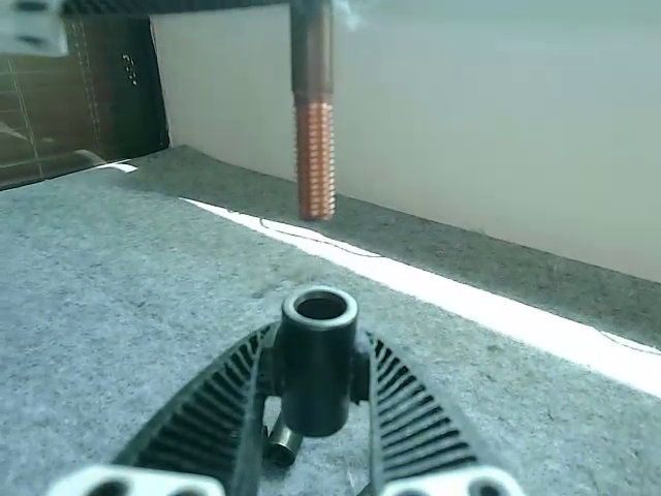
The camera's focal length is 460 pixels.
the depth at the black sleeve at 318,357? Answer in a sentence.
In camera coordinates, the black sleeve at 318,357 has a depth of 11.0 centimetres.

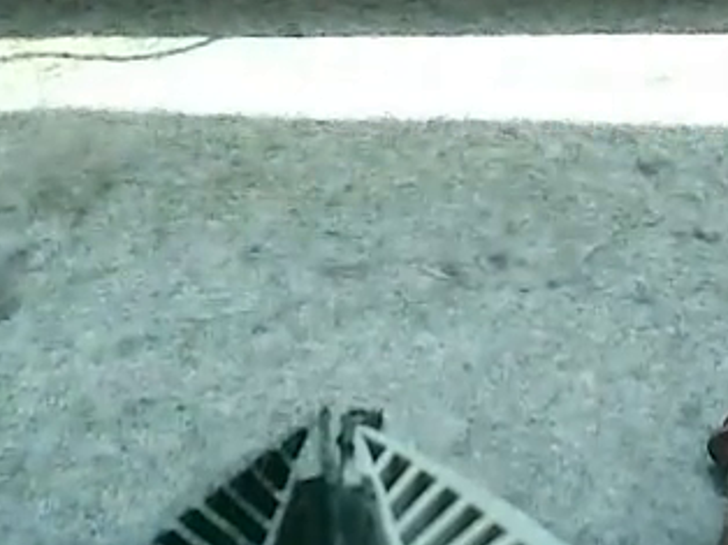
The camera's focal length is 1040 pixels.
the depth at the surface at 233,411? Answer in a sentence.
In camera coordinates, the surface at 233,411 has a depth of 25.0 centimetres.

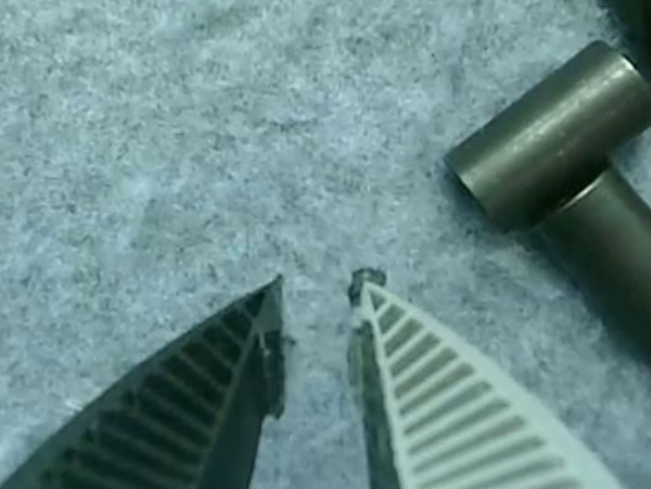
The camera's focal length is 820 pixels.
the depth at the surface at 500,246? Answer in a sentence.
In camera coordinates, the surface at 500,246 has a depth of 15.5 centimetres.

